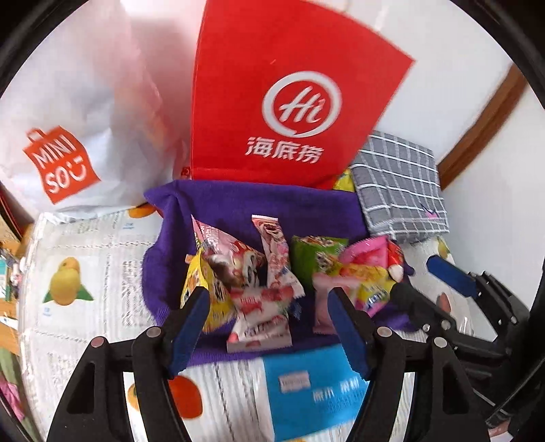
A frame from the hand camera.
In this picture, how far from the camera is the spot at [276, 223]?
27.9 cm.
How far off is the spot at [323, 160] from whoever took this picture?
26.2 cm.
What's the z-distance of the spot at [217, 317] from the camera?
15.9 cm.
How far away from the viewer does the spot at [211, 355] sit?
15.6 cm.
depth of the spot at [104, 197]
18.3 cm.
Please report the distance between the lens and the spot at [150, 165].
20.4 cm.
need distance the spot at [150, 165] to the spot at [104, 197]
6.7 cm.
